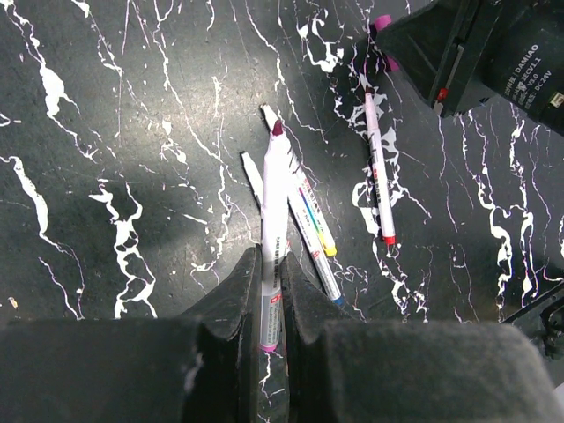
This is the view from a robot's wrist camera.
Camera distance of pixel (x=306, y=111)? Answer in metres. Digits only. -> 0.266
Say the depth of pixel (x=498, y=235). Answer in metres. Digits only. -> 0.362
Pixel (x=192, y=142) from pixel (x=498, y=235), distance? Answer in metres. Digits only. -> 0.325
